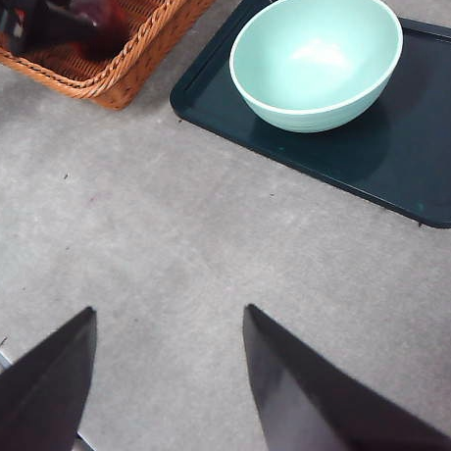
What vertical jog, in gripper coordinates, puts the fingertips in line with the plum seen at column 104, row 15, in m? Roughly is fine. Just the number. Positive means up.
0.10
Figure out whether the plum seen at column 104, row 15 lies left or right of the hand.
left
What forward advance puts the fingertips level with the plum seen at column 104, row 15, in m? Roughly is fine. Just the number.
0.37
